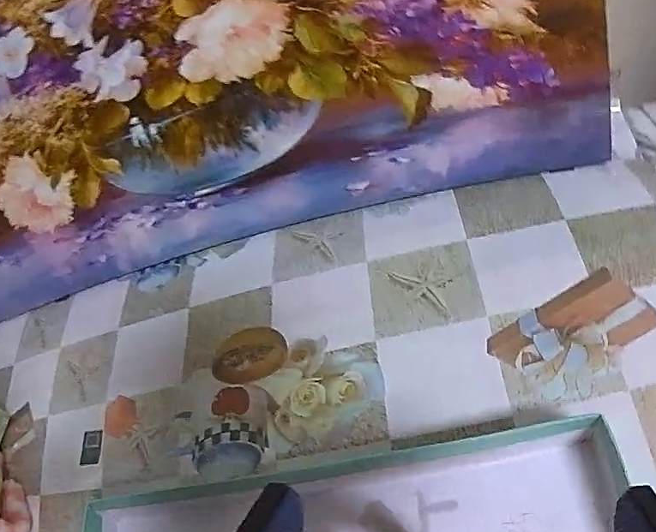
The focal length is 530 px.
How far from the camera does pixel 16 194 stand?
383mm

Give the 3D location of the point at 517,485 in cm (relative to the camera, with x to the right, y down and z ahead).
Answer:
(9.0, 10.7, 22.8)

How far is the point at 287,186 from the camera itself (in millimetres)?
376

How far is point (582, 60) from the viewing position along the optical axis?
12.09 inches

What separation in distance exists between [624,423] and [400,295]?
15.3 cm

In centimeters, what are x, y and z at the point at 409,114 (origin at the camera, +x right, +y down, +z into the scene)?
(5.0, -10.2, 34.1)

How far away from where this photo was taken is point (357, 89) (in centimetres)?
33.5

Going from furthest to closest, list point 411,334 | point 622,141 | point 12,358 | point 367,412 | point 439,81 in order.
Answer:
point 12,358, point 622,141, point 439,81, point 411,334, point 367,412

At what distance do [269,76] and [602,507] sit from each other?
320 millimetres

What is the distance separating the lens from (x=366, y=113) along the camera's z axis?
0.343 metres

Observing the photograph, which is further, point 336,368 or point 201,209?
point 201,209

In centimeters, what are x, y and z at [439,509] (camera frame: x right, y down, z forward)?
(5.2, 11.9, 23.4)

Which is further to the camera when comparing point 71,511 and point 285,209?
point 285,209

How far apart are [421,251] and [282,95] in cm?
14.0

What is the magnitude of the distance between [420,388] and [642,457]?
126 mm

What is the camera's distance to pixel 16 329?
0.442 meters

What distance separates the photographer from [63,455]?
0.333 m

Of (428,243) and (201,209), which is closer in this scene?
(428,243)

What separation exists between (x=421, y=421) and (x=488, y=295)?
0.287 feet

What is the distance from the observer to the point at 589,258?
0.970 feet

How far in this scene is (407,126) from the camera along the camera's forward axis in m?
0.346

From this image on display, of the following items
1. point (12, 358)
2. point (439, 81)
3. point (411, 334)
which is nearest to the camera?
point (411, 334)

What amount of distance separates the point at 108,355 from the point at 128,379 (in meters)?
0.035
